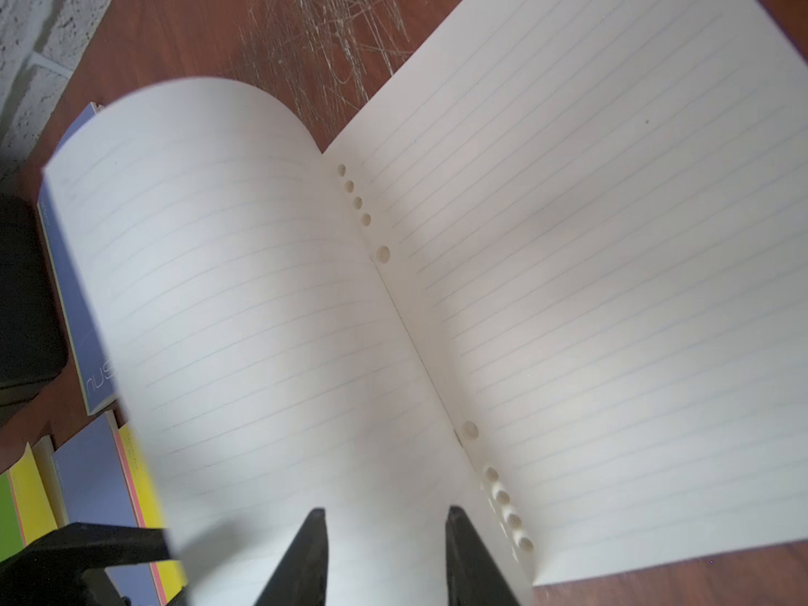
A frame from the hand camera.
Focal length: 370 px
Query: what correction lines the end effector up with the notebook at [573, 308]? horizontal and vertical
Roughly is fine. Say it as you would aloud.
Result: three inches right and one inch up
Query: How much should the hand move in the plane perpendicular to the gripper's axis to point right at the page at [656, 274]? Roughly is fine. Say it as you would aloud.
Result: four inches right and two inches up
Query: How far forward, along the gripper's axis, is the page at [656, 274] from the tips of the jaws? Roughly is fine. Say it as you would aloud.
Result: two inches
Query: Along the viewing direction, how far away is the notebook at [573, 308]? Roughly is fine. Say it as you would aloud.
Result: six inches
